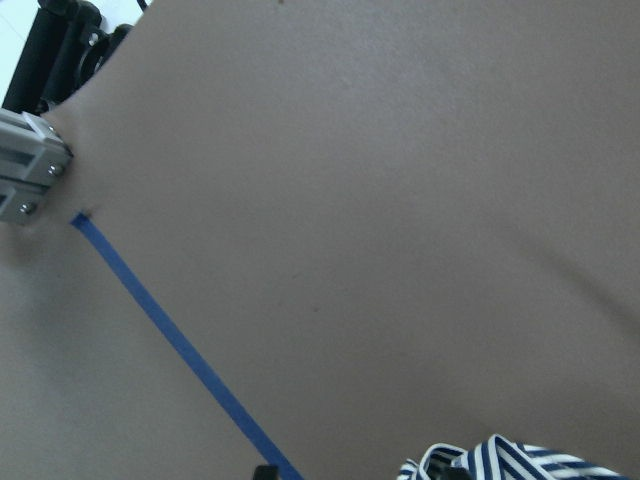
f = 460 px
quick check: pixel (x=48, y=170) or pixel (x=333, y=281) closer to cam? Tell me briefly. Should be pixel (x=333, y=281).
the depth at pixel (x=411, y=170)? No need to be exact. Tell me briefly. Around 24 centimeters.
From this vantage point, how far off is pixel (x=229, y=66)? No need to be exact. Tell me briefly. Approximately 28 centimeters.
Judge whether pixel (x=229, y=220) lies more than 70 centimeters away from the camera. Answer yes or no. no
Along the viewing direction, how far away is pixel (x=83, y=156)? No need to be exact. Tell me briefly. 30 centimeters or so.
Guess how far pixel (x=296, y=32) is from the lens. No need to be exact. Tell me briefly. Looks like 26 centimeters.
